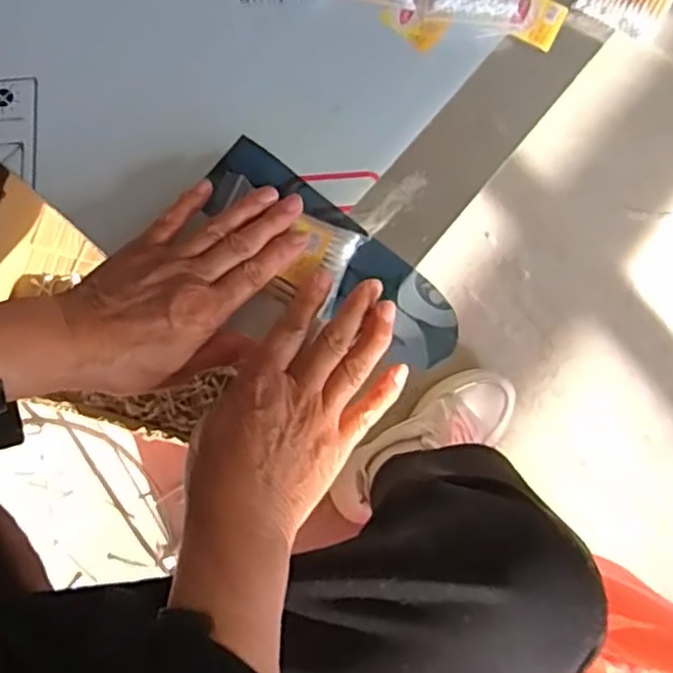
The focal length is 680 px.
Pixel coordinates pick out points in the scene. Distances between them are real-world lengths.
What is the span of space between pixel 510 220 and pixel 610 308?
0.17 meters

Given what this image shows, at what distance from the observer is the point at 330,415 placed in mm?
396

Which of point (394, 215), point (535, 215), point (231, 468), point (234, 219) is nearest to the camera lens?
point (231, 468)

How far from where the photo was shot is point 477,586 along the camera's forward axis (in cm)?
39.4

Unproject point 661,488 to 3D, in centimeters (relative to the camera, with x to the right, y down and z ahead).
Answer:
(38.9, 17.8, 91.9)

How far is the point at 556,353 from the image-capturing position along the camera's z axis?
0.94 m

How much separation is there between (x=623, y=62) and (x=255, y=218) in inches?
31.25

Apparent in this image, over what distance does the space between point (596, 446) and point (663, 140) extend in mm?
432

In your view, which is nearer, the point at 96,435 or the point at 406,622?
the point at 406,622

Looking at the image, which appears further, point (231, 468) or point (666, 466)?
point (666, 466)

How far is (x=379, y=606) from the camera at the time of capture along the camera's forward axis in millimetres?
392

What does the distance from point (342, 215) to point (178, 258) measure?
0.378ft

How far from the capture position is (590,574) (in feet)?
1.37

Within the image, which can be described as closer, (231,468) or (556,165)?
(231,468)

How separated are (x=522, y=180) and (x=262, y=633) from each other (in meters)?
0.77

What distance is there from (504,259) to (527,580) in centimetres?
60.3

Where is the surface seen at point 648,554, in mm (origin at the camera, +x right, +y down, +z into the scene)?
(360, 248, 899)

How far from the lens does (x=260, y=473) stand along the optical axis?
0.36 metres

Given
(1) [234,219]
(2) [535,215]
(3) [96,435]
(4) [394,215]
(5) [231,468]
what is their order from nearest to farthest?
(5) [231,468] < (1) [234,219] < (4) [394,215] < (3) [96,435] < (2) [535,215]

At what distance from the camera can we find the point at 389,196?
45.5cm

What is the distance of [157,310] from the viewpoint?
0.38m

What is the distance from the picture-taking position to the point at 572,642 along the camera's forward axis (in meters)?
0.40

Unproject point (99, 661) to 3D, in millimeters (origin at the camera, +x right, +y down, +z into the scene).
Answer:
(-125, 167, 369)
